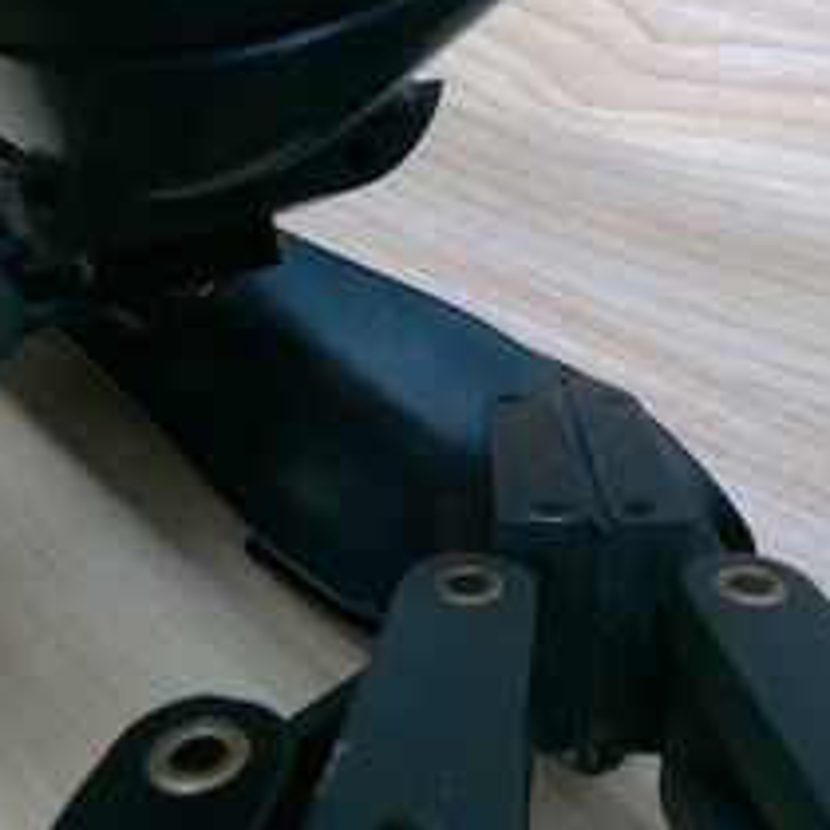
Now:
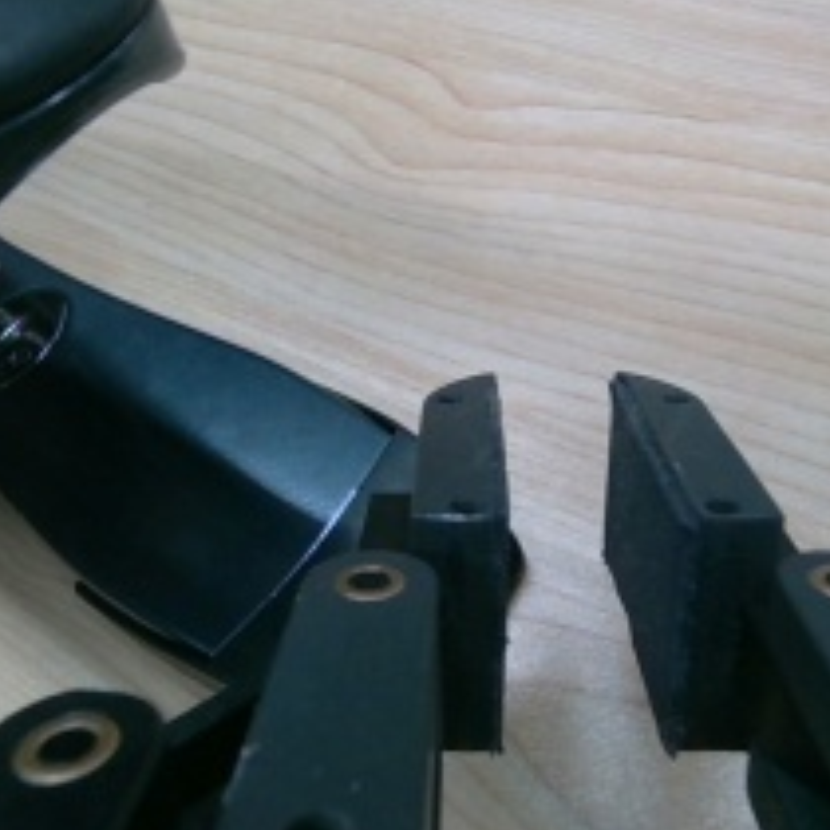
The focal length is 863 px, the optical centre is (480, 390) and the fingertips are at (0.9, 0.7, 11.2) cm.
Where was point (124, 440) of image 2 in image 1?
[300, 389]
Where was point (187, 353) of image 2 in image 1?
[370, 298]
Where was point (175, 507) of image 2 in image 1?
[357, 466]
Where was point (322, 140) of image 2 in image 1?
[493, 71]
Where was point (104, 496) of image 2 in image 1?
[280, 449]
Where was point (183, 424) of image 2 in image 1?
[363, 375]
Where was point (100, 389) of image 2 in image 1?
[272, 331]
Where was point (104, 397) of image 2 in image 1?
[277, 340]
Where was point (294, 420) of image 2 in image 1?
[486, 378]
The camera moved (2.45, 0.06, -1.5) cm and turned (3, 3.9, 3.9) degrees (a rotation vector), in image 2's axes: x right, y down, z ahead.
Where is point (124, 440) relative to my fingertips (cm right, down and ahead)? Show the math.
Match in image 1: (300, 389)
Lens distortion: small
With the camera's turn undone = (300, 389) rotated by (-3, -3.9, -3.9) degrees = (239, 449)
Disparity in x = 239 − 124 = 115 px
Pixels from centre = 239 − 480 = -241 px
Depth = (focal length × move right − pixels from centre × move ahead) ÷ disparity = (863 × 2.45 − (-241) × (-1.5)) ÷ 115 = (2114.35 − 361.5) ÷ 115 = 1752.85 ÷ 115 = 15.2 cm
Right of the camera = (x − centre x) × depth ÷ focal length = (124 − 480) × 15.2 ÷ 863 = -6.3 cm
Down from the camera = (y − centre y) × depth ÷ focal length = (440 − 390) × 15.2 ÷ 863 = 0.9 cm
From the fingertips = (right, down, depth) − fingertips = (-6.3, 0.9, 15.2) − (0.9, 0.7, 11.2) = (-7.2, 0.2, 4.0) cm
Would closing now pinch that exact spot? no
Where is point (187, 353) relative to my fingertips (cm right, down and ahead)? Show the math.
Match in image 1: (370, 298)
Lens distortion: small
With the camera's turn undone = (370, 298) rotated by (-3, -3.9, -3.9) degrees = (306, 352)
Disparity in x = 306 − 187 = 119 px
Pixels from centre = 306 − 480 = -174 px
Depth = (focal length × move right − pixels from centre × move ahead) ÷ disparity = (863 × 2.45 − (-174) × (-1.5)) ÷ 119 = (2114.35 − 261) ÷ 119 = 1853.35 ÷ 119 = 15.6 cm
Right of the camera = (x − centre x) × depth ÷ focal length = (187 − 480) × 15.6 ÷ 863 = -5.3 cm
Down from the camera = (y − centre y) × depth ÷ focal length = (353 − 390) × 15.6 ÷ 863 = -0.7 cm
From the fingertips = (right, down, depth) − fingertips = (-5.3, -0.7, 15.6) − (0.9, 0.7, 11.2) = (-6.2, -1.4, 4.4) cm
Would closing now pinch that exact spot? no
